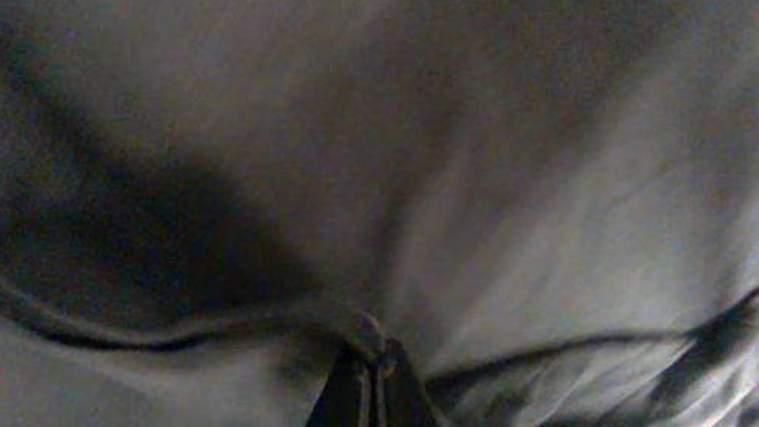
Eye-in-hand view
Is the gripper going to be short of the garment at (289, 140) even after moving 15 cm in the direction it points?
no
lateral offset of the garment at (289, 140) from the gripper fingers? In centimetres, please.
left 2.7 cm
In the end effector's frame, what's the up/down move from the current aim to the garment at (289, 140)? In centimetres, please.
up 2.0 cm
